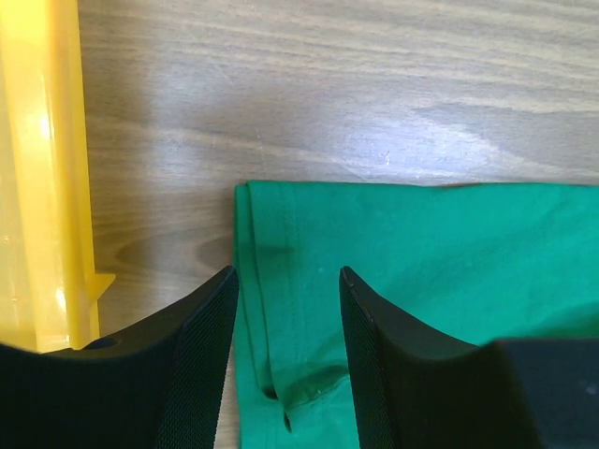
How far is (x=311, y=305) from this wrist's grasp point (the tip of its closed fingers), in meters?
0.049

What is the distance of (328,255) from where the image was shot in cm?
18.7

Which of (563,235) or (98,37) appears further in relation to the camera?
(563,235)

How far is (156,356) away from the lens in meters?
0.068

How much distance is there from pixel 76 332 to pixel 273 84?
12.6cm

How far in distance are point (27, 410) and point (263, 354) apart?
0.157 m

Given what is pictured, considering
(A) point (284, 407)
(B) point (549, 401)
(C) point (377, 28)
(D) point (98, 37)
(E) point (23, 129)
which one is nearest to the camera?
(B) point (549, 401)

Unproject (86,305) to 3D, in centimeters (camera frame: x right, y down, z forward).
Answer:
(-7.2, 2.5, 12.1)

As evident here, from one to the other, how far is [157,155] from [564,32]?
8.43 inches

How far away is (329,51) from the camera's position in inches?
6.60

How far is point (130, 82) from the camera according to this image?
0.154 metres

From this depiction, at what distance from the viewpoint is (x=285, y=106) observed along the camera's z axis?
0.169m

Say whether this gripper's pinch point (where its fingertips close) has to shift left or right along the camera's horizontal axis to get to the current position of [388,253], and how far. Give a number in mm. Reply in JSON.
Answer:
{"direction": "right", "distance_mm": 51}

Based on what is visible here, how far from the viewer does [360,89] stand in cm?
17.4

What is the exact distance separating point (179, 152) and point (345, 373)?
0.142 metres

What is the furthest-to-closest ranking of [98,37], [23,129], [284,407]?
[284,407]
[98,37]
[23,129]

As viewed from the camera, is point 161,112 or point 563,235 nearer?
point 161,112

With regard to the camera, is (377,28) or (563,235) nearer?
(377,28)

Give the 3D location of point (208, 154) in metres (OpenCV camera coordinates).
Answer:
(-0.043, -0.034, 0.168)

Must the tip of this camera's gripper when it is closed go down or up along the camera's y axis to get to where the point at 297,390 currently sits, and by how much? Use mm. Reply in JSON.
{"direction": "down", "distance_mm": 70}

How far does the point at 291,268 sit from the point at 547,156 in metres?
0.156

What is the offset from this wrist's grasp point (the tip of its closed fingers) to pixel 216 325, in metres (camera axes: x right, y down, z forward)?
(-0.021, 0.013, -0.037)

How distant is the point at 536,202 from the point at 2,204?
0.262 meters

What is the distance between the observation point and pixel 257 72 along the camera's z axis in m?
0.163

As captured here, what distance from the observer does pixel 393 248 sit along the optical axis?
0.192m

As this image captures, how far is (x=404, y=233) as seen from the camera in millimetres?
192

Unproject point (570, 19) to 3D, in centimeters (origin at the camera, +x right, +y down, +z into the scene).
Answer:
(13.8, -10.9, 18.7)
